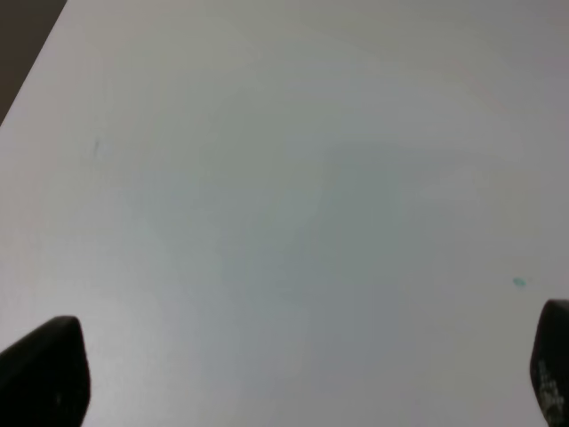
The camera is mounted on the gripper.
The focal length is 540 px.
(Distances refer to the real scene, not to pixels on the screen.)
straight-line distance pixel (184,220) to pixel (196,408): 13 cm
range to pixel (182,333): 35 cm
closer to camera (pixel (180,316) vs pixel (349,213)): Pixel (180,316)
more remote of pixel (196,408) and pixel (300,173): Pixel (300,173)
estimated 3D distance, pixel (549,253) to pixel (300,173): 20 cm
3D dist pixel (180,316) to pixel (182,333): 1 cm
pixel (549,253) camera depth: 42 cm
